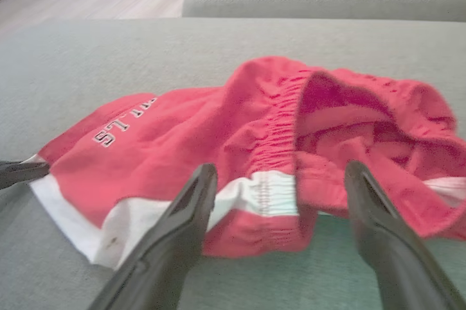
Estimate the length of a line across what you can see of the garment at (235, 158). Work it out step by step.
Actual span ≈ 26.8 cm
Edges: (50, 173), (463, 140)
Span in the image = sqrt((463 - 50)^2 + (173 - 140)^2) = 414 px
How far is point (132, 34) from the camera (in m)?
0.411
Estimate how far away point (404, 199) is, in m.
0.175
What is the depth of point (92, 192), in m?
0.195
